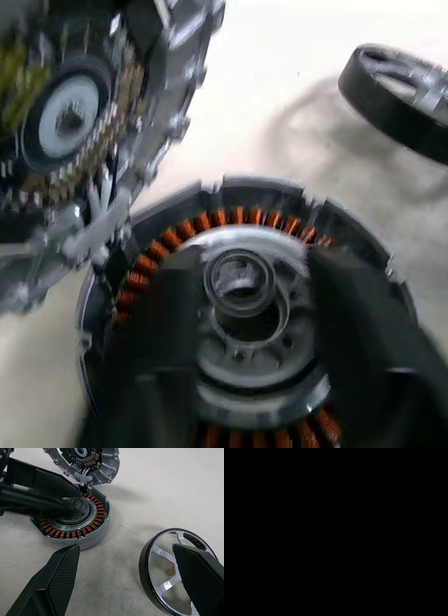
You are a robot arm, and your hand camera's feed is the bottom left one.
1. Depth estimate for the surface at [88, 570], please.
14.8 centimeters
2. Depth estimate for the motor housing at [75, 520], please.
15.4 centimeters
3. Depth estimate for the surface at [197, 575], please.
7.4 centimeters
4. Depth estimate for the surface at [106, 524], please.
15.8 centimeters
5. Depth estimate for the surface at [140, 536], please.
17.4 centimeters
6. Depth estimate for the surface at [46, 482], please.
15.9 centimeters
